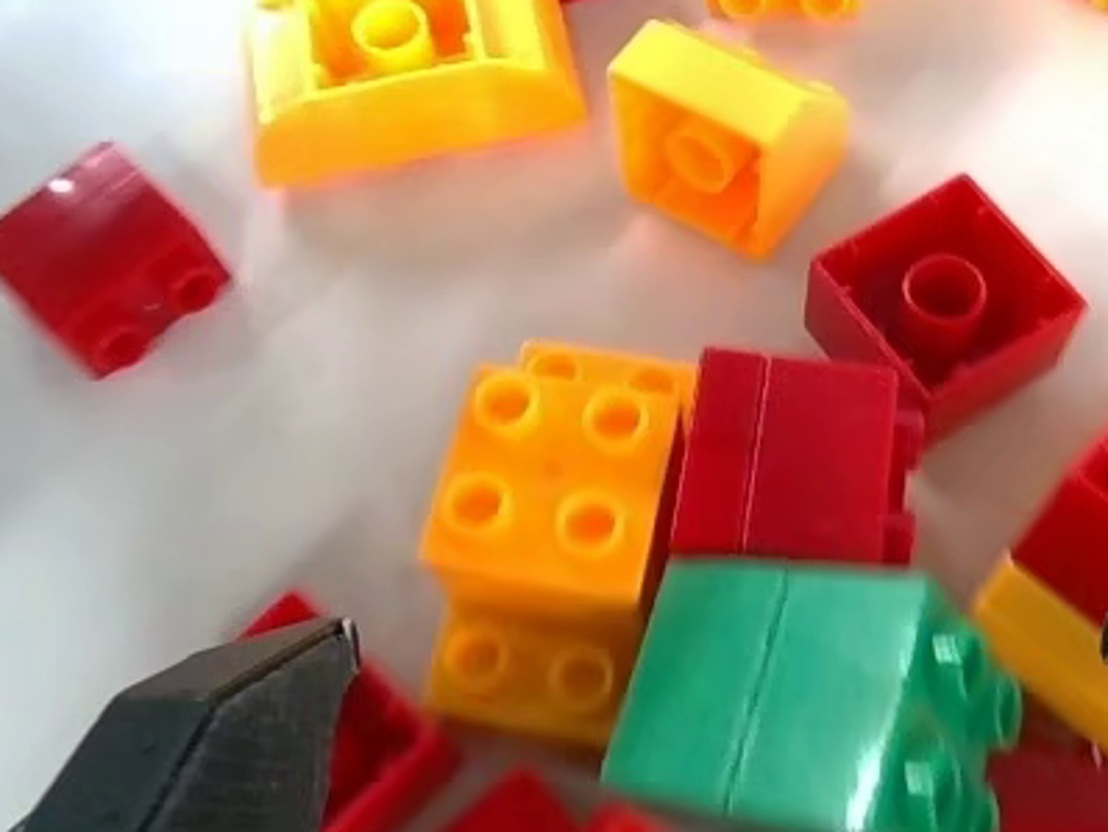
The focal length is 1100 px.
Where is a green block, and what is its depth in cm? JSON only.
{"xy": [825, 710], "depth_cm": 11.6}
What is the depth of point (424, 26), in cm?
17.8
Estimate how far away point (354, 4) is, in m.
0.180
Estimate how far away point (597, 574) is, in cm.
13.4
